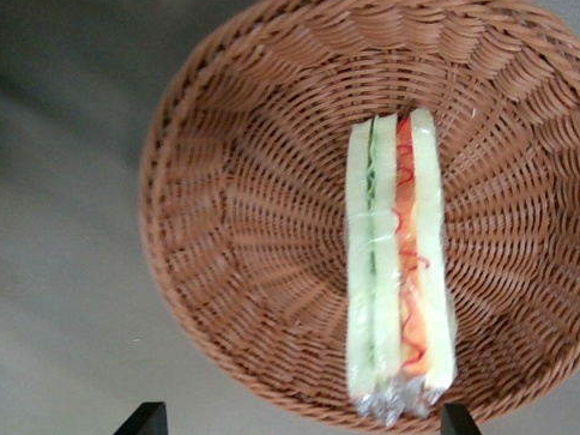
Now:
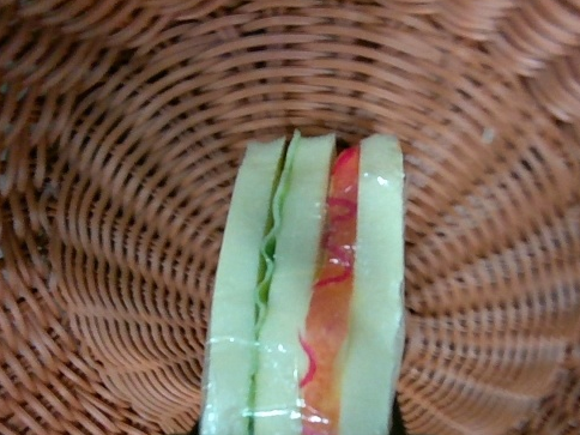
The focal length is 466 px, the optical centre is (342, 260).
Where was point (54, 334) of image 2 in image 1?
[226, 256]
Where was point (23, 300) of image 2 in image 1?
[211, 234]
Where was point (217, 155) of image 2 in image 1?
[326, 137]
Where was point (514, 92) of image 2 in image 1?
[487, 88]
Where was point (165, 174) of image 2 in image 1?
[297, 151]
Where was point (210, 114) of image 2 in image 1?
[322, 115]
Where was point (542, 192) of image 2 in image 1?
[508, 142]
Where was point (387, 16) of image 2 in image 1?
[414, 55]
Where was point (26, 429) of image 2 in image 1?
[215, 312]
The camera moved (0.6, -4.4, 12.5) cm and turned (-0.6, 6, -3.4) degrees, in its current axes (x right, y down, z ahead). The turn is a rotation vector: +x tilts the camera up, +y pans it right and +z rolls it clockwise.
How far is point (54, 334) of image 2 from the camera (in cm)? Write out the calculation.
In image 1: (226, 256)
Lens distortion: small
With the camera's turn undone = (226, 256) rotated by (0.6, -6, 3.4) degrees = (173, 242)
Shift in x = 173 - 54 = 119 px
Pixels from centre = 173 - 342 = -169 px
Depth = (focal length * move right - pixels from centre * move ahead) / shift = (466 * 0.6 - (-169) * 12.5) / 119 = (279.6 - (-2112.5)) / 119 = 2392.1 / 119 = 20.1 cm
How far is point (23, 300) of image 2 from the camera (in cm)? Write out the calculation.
In image 1: (211, 234)
Lens distortion: small
With the camera's turn undone = (211, 234) rotated by (0.6, -6, 3.4) degrees = (158, 219)
Shift in x = 158 - 23 = 135 px
Pixels from centre = 158 - 342 = -184 px
Depth = (focal length * move right - pixels from centre * move ahead) / shift = (466 * 0.6 - (-184) * 12.5) / 135 = (279.6 - (-2300)) / 135 = 2579.6 / 135 = 19.1 cm
